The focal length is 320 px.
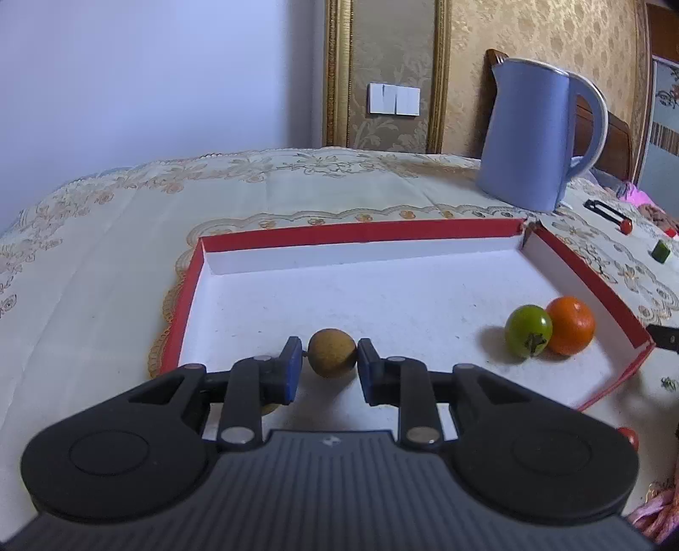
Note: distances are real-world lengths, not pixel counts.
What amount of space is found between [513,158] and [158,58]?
855 millimetres

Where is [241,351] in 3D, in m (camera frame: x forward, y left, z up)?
(0.181, 0.053, -0.050)

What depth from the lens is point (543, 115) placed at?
336 millimetres

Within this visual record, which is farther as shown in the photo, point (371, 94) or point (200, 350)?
point (371, 94)

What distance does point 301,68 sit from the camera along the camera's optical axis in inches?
30.02

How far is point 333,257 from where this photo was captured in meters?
0.26

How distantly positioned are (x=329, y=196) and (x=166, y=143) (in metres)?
0.62

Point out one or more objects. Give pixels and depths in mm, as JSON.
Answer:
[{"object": "brown fruit", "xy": [332, 352], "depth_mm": 143}, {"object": "red tray", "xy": [361, 231], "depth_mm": 253}]

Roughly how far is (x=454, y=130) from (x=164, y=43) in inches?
37.80

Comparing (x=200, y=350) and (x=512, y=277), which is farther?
(x=512, y=277)

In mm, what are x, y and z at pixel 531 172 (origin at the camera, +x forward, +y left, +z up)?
(382, -295, 141)

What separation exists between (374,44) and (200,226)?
739mm

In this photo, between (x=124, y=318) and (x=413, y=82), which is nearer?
(x=124, y=318)

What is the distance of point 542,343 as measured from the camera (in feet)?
0.53

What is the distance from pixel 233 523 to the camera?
0.04 metres

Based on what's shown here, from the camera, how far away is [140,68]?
60.4 cm

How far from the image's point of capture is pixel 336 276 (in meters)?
0.24

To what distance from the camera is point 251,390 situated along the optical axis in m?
0.08
